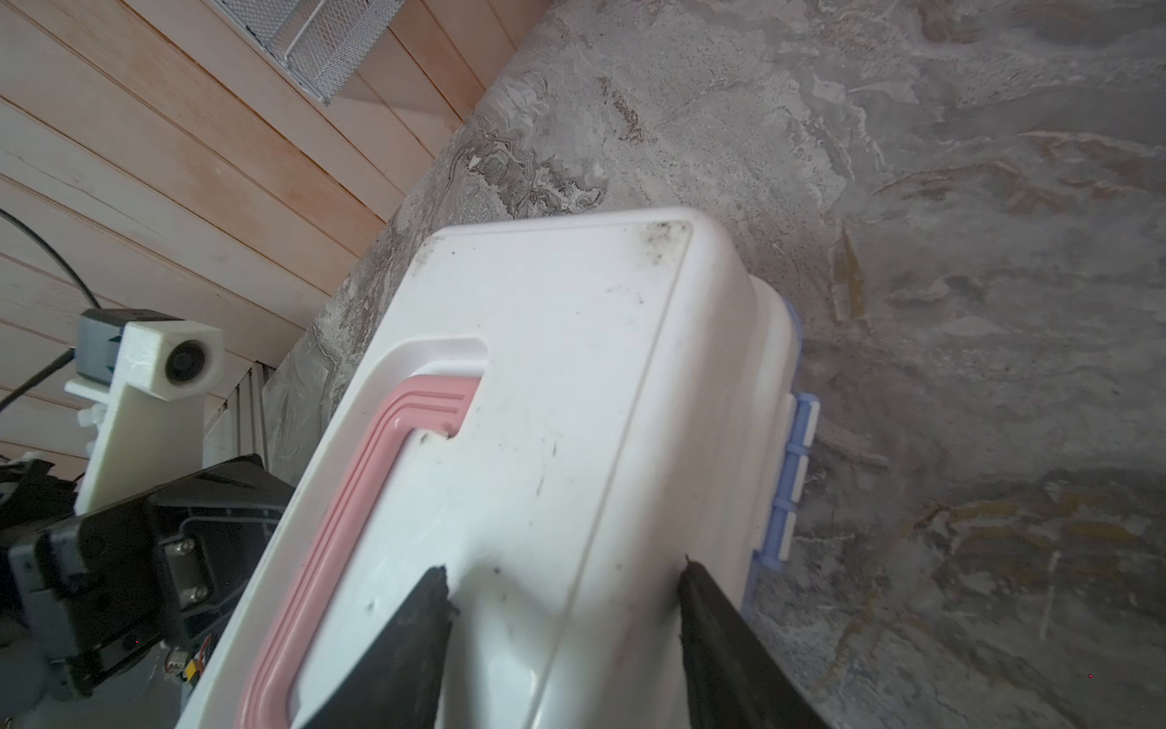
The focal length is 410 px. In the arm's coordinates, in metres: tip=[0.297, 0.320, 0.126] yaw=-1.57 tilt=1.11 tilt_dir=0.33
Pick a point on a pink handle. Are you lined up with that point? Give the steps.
Pink handle: pixel (427, 403)
Spot straight below the gripper: (550, 590)
Gap right in the image ≈ -0.043 m
Gap up in the image ≈ 0.053 m
Image right, in the arm's axes = (cos(yaw), sin(yaw)) = (cos(-1.57), sin(-1.57)) = (0.001, -1.000)
Image up, in the arm's axes = (-sin(yaw), cos(yaw)) = (1.000, 0.001)
Move = gap right × image right + gap up × image up = -0.043 × (0.001, -1.000) + 0.053 × (1.000, 0.001) = (0.053, 0.043) m
Goal = tip + move = (0.297, 0.320) + (0.053, 0.043) = (0.350, 0.363) m
Distance to move = √(0.053² + 0.043²) = 0.068 m
Lined up (within 0.02 m)? 0.068 ≥ 0.02, so no
